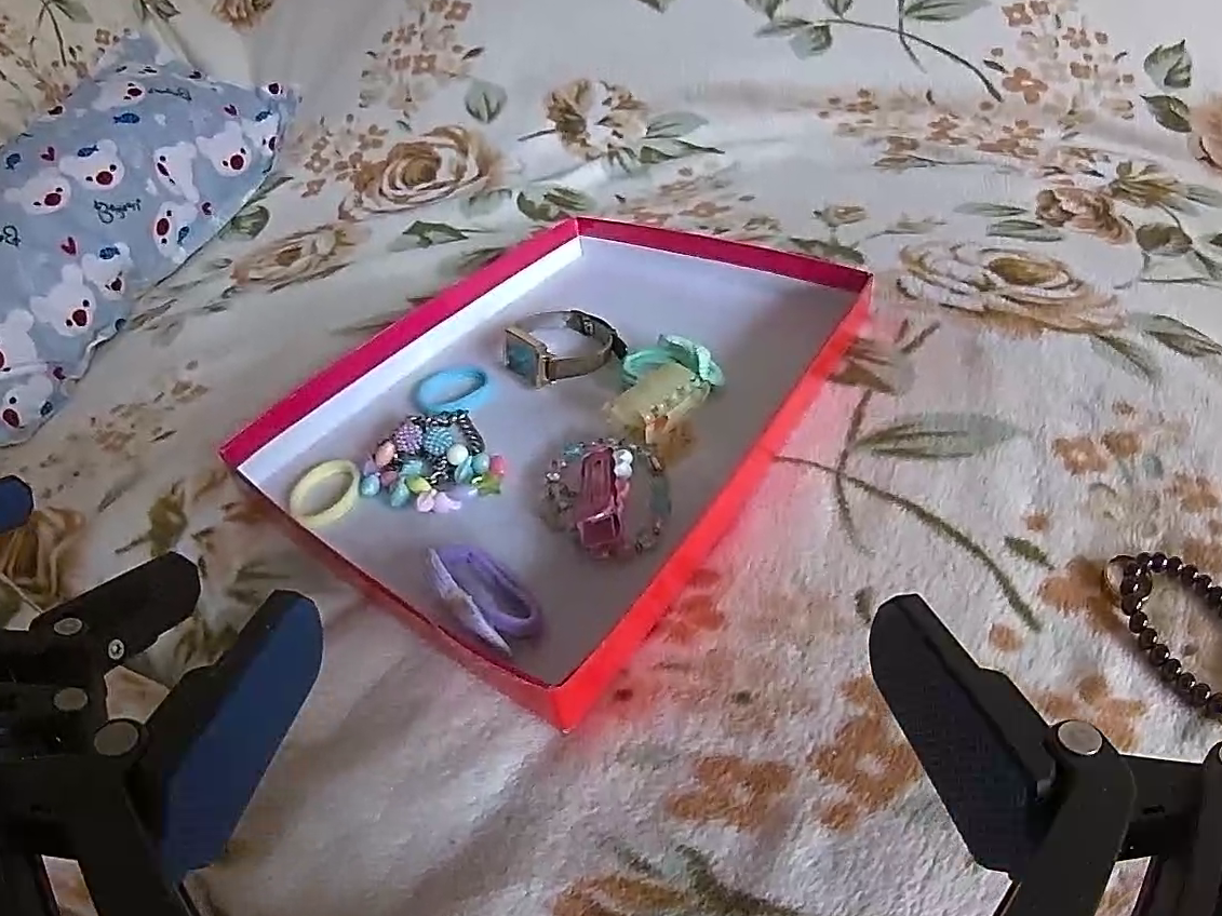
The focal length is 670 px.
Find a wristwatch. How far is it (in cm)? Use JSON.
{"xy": [532, 359], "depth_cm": 33.5}
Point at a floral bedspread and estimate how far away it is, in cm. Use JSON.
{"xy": [1114, 105], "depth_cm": 41.7}
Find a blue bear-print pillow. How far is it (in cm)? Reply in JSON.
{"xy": [130, 227], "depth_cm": 56.6}
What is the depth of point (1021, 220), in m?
0.402
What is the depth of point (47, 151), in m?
0.497
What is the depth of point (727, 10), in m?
0.533
